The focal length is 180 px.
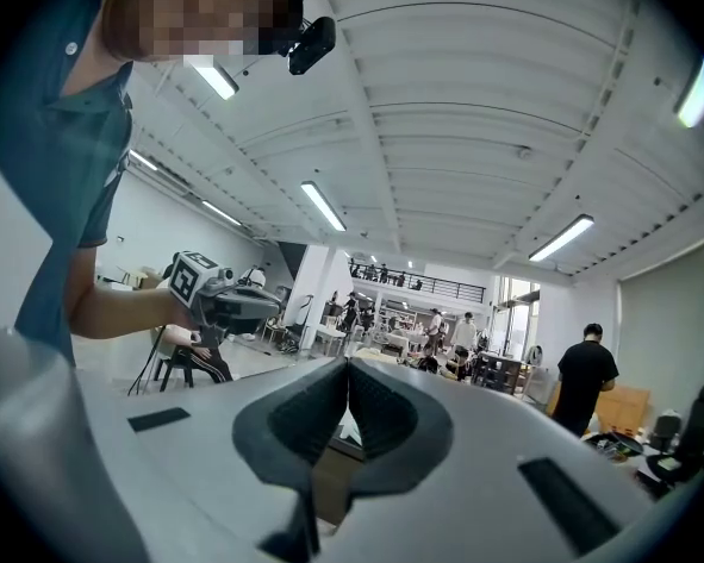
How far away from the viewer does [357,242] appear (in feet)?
12.897

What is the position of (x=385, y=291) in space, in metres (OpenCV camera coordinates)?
(1.029, 0.298, 5.445)

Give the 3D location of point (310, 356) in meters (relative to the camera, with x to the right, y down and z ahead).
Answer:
(-0.901, 1.638, 3.686)

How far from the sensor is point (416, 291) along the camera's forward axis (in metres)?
5.267

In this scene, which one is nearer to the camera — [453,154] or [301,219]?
[453,154]

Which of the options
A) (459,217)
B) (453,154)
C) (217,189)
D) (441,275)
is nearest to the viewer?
(453,154)

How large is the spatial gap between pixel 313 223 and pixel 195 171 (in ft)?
9.141

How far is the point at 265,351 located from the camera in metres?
3.227

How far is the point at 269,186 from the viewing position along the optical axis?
8.460 ft

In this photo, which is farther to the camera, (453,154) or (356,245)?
(356,245)

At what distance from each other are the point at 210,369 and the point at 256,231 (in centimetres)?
431.7

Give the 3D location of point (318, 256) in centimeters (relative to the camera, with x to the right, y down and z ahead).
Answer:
(-94.4, -70.5, 494.5)

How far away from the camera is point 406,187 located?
195.3cm

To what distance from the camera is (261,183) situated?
2.435m

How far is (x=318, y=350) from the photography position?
3.803 metres

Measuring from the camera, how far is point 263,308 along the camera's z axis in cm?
25.8

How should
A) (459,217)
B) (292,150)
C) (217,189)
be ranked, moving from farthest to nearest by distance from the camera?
(217,189), (459,217), (292,150)

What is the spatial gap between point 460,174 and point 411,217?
108.3 centimetres

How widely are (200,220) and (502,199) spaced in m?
6.408

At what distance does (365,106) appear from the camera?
3.373ft

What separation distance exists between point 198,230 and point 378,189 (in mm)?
4995

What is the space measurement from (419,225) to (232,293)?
291.1 centimetres
